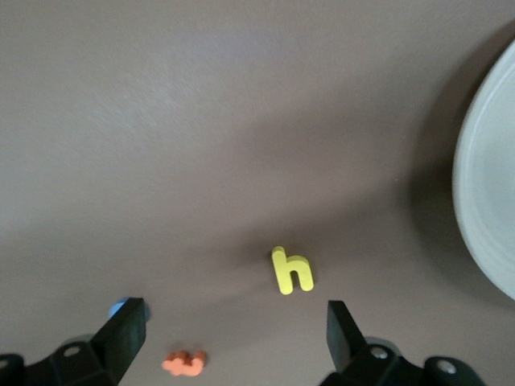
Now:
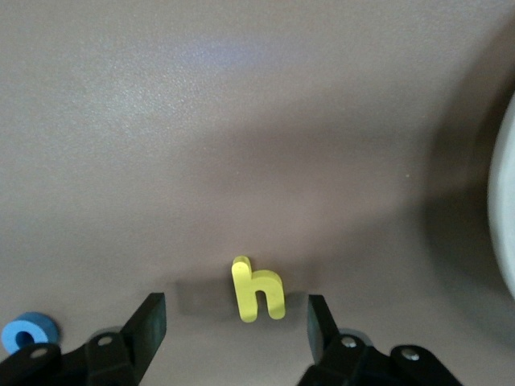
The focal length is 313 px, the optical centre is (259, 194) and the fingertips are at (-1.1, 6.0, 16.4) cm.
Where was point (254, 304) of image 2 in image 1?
[290, 281]
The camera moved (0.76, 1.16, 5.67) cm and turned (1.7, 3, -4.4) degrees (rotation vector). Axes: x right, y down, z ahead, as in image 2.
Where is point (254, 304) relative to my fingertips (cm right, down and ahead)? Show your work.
Same point in image 1: (290, 281)
Lens distortion: small
Corrected for the turn = (290, 281) rotated by (-1.7, -3, 4.4) degrees = (267, 292)
Disparity in x = 267 - 254 = 13 px
Pixels from centre = 267 - 259 = 8 px
Depth = (focal length * move right - pixels from centre * move ahead) / disparity = (313 * 0.76 - 8 * 5.67) / 13 = (237.88 - 45.36) / 13 = 192.52 / 13 = 14.8 cm
Right of the camera = (x - centre x) * depth / focal length = (254 - 259) * 14.8 / 313 = -0.2 cm
Down from the camera = (y - centre y) * depth / focal length = (304 - 194) * 14.8 / 313 = 5.2 cm
Offset = (right, down, depth) - fingertips = (-0.2, 5.2, 14.8) - (-1.1, 6.0, 16.4) = (0.9, -0.8, -1.6) cm
Is that point where the fingertips would close? yes
